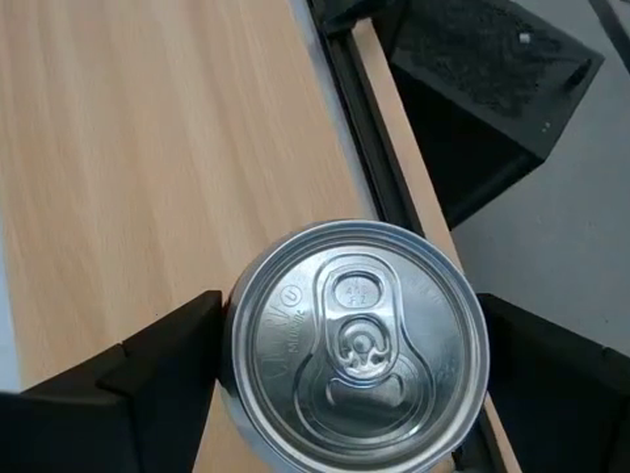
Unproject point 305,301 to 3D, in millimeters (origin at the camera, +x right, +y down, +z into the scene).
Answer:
(-2, 14, 92)

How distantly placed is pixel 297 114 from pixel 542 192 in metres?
1.21

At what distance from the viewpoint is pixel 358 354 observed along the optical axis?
0.293ft

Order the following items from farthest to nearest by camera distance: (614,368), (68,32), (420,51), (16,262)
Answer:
(420,51) → (68,32) → (16,262) → (614,368)

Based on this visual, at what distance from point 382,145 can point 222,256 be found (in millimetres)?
137

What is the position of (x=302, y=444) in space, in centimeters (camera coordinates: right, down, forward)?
(-0.3, 4.1, 8.3)

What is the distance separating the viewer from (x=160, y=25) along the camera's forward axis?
272 mm

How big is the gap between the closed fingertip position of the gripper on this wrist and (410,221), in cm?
18.1

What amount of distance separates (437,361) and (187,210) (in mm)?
186

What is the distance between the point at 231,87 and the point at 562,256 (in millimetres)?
1204

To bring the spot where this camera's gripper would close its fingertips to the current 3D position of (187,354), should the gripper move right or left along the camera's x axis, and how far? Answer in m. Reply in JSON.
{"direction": "left", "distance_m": 0.033}

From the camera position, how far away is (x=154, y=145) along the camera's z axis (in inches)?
9.81

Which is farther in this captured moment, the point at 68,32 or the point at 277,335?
the point at 68,32

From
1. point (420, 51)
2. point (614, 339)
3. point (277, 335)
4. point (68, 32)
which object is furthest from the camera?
point (614, 339)

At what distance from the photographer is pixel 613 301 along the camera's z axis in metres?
1.16

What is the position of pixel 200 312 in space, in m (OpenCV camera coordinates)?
(-0.024, 0.016, 0.089)

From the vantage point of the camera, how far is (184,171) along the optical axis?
0.25m

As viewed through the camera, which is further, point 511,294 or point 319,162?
point 511,294

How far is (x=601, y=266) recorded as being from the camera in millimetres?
1196

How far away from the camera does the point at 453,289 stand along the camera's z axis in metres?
0.10

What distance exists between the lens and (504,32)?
692 mm

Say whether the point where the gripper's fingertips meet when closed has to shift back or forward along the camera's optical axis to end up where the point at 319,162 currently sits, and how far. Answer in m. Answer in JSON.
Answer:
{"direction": "forward", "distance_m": 0.150}

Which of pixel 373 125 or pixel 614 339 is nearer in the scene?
pixel 373 125

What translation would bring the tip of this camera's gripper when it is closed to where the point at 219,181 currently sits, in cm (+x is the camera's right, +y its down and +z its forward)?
(-6.6, -5.1, 14.0)

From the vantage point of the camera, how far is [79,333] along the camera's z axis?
8.56 inches

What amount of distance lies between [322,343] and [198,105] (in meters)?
0.21

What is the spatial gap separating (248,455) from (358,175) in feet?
0.59
